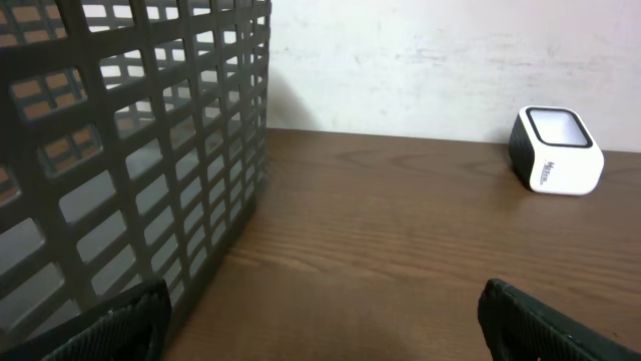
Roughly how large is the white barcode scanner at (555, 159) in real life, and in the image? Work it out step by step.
True size ≈ 12.7 cm
Edges: (553, 193), (560, 108)
Size in pixels = √((560 − 553)² + (193 − 108)²) = 85 px
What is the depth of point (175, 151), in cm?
19.8
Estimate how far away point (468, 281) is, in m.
0.318
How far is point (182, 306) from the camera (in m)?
0.259
